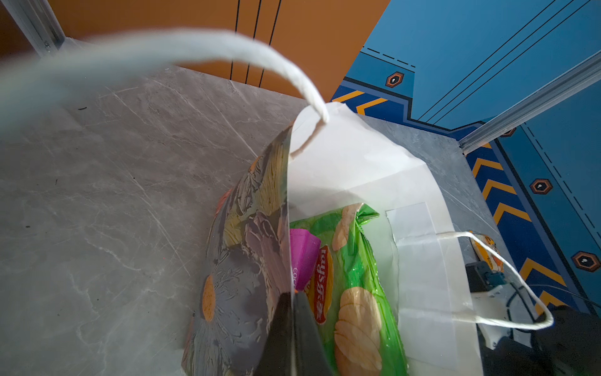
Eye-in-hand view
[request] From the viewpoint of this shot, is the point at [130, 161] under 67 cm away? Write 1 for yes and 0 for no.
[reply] 1
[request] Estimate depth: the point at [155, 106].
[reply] 41.1 cm.
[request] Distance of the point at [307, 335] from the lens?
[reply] 6.9 cm.
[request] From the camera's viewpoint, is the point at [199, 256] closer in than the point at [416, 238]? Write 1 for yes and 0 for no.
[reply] 0
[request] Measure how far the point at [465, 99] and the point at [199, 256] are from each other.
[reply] 81.5 cm.
